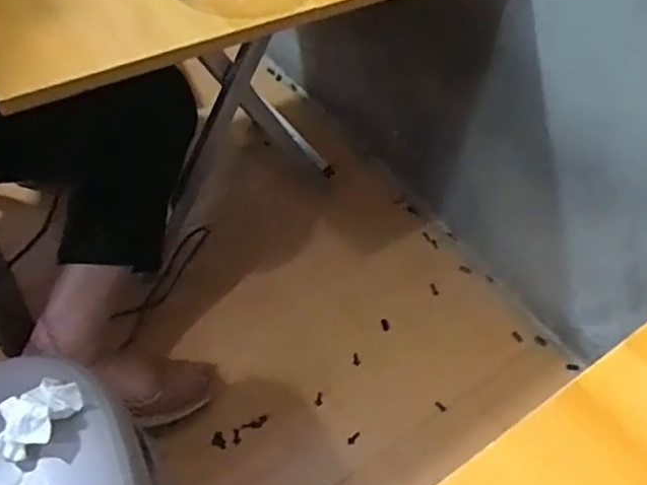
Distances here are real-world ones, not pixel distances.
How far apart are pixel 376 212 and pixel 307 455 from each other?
0.454 m

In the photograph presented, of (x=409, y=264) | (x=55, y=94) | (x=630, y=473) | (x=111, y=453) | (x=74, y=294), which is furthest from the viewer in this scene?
(x=409, y=264)

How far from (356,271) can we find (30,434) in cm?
60.5

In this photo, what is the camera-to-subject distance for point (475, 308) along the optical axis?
0.992 metres

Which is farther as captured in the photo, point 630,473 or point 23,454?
point 23,454

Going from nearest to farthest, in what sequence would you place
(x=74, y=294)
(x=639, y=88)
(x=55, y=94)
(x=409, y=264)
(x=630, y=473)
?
(x=630, y=473), (x=55, y=94), (x=639, y=88), (x=74, y=294), (x=409, y=264)

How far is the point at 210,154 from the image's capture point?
3.076 feet

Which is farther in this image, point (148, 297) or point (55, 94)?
point (148, 297)

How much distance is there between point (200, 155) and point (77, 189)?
18.6 cm

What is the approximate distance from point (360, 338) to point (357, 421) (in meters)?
0.129

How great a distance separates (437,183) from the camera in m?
1.112

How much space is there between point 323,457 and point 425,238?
0.421 meters

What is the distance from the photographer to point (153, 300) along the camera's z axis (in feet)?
3.011

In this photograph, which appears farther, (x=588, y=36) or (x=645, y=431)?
(x=588, y=36)

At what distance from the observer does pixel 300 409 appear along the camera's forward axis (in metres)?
0.877

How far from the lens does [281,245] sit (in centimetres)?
106.0

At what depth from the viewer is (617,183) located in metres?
0.778

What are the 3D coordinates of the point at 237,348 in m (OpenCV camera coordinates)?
(-0.122, 0.152, 0.931)

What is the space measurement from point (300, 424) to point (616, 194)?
0.504m

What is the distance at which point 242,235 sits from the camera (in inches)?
40.68

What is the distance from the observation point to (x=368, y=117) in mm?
1187

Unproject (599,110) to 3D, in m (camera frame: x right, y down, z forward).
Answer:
(0.332, -0.159, 0.756)

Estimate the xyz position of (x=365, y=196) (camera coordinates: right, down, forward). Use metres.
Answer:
(0.076, -0.082, 1.149)
